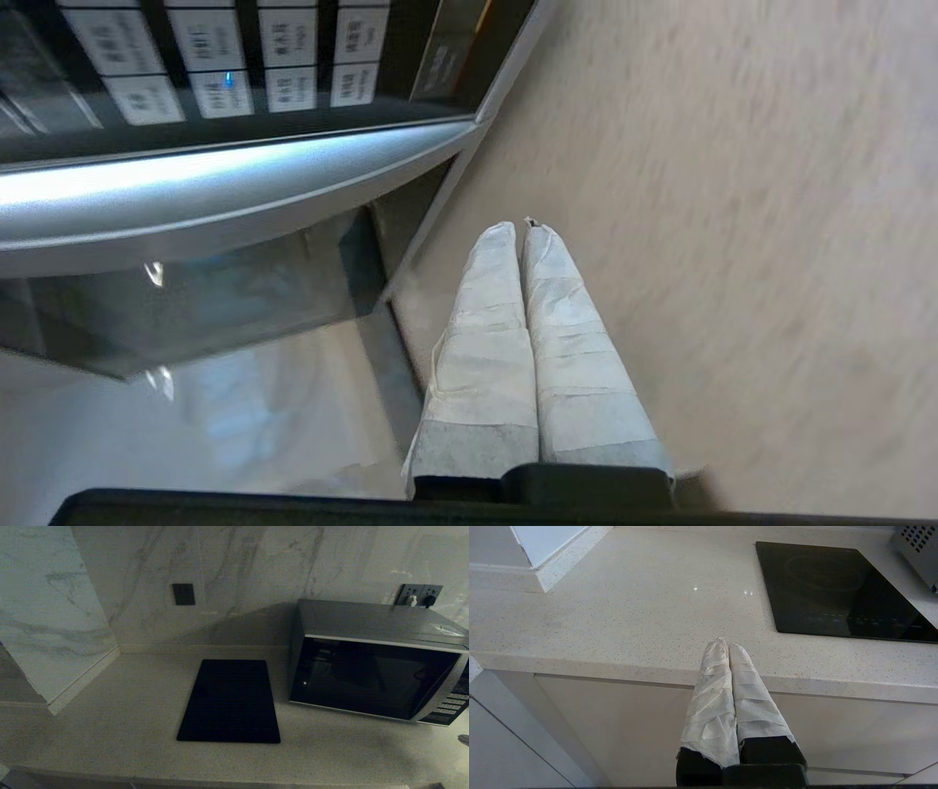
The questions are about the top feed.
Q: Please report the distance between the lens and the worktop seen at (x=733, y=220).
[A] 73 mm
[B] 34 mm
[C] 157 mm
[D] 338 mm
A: [C] 157 mm
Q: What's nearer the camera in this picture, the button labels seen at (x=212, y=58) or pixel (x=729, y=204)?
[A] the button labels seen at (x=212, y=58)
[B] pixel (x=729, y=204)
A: [A] the button labels seen at (x=212, y=58)
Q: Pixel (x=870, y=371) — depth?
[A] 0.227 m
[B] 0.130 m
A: [B] 0.130 m
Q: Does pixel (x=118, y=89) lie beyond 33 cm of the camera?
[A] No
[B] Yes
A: [A] No
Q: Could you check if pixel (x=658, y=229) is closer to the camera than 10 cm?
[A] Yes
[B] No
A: [B] No
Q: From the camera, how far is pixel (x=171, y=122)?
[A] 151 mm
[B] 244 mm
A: [A] 151 mm
